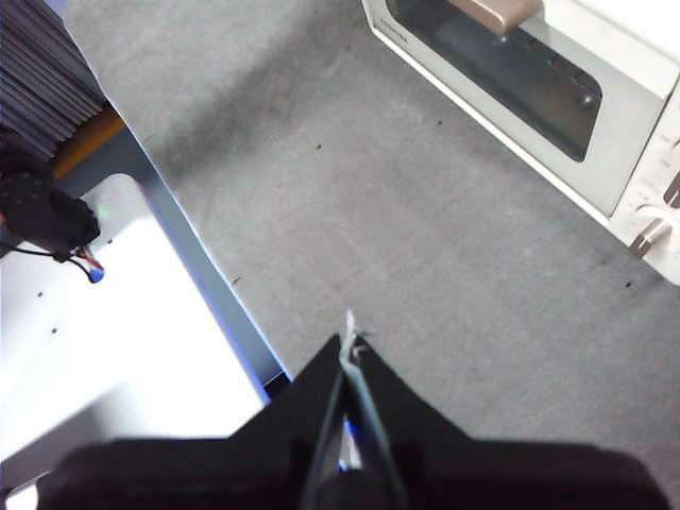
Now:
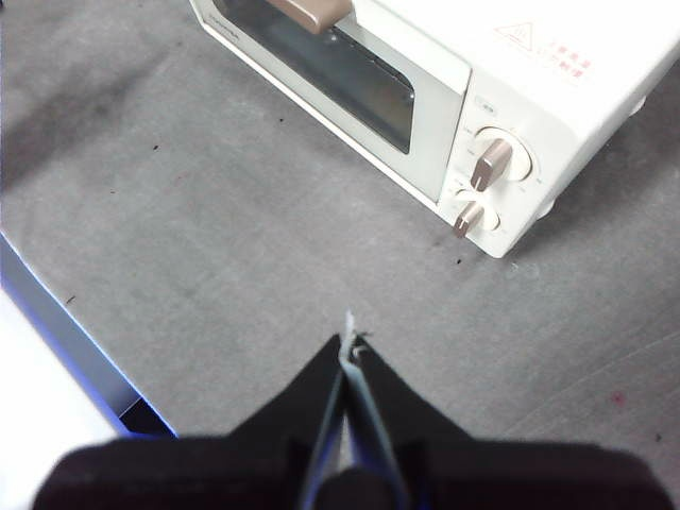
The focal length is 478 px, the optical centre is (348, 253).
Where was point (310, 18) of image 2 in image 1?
[496, 18]
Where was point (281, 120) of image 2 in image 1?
[439, 123]
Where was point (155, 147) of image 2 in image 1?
[318, 146]
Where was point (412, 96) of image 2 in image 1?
[594, 99]
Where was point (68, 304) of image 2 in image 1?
[234, 284]
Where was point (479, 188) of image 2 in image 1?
[674, 204]
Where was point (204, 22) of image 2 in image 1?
[374, 26]
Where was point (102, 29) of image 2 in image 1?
[280, 35]
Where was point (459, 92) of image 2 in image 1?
[661, 96]
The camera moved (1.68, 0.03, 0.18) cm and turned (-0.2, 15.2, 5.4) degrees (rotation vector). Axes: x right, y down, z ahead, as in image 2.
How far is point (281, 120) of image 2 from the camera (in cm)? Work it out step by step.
In image 1: (439, 123)
Lens distortion: small
Without the rotation = (439, 123) rotated by (0.2, -15.2, -5.4) degrees = (299, 121)
Shift in x = 299 - 281 = 18 px
Pixels from centre = 299 - 348 = -49 px
Depth = (focal length · move right - pixels from centre · move ahead) / shift = (478 · 1.68 - (-49) · 0.18) / 18 = (803.04 - (-8.82)) / 18 = 811.86 / 18 = 45.1 cm
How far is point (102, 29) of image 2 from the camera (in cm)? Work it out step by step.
In image 1: (280, 35)
Lens distortion: small
Without the rotation = (280, 35) rotated by (0.2, -15.2, -5.4) degrees = (119, 29)
Shift in x = 119 - 102 = 17 px
Pixels from centre = 119 - 348 = -229 px
Depth = (focal length · move right - pixels from centre · move ahead) / shift = (478 · 1.68 - (-229) · 0.18) / 17 = (803.04 - (-41.22)) / 17 = 844.26 / 17 = 49.7 cm
